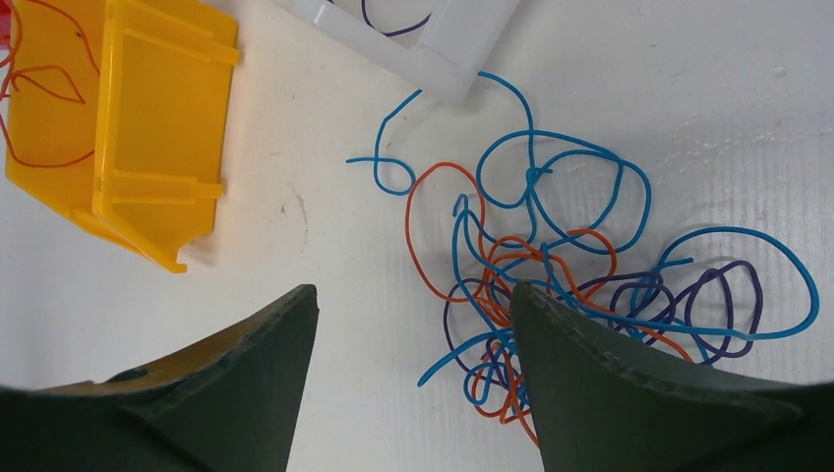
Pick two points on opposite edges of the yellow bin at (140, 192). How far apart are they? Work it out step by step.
Actual size ~ 13.3 cm
Opposite edges: (8, 124), (222, 138)
Size in the image = sqrt((222 - 8)**2 + (138 - 124)**2) = 214 px
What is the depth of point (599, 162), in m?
0.181
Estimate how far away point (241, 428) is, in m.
0.085
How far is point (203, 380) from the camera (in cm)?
7.1
